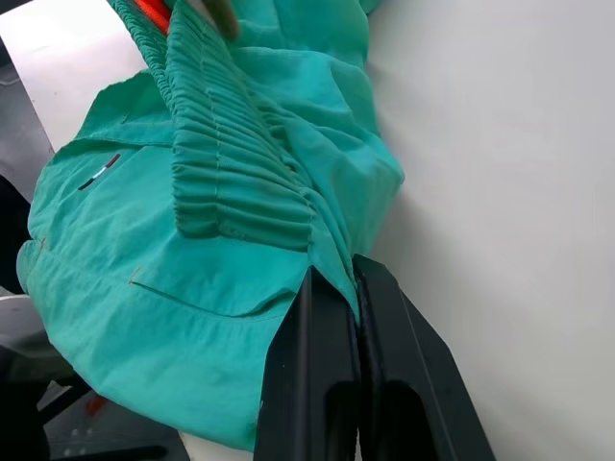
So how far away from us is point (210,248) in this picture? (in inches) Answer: about 4.3 inches
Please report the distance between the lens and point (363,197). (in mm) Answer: about 111 millimeters
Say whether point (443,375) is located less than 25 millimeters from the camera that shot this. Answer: no
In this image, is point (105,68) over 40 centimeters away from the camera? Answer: no
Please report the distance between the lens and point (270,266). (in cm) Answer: about 10.4 centimeters
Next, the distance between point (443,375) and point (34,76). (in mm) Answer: about 413 millimeters
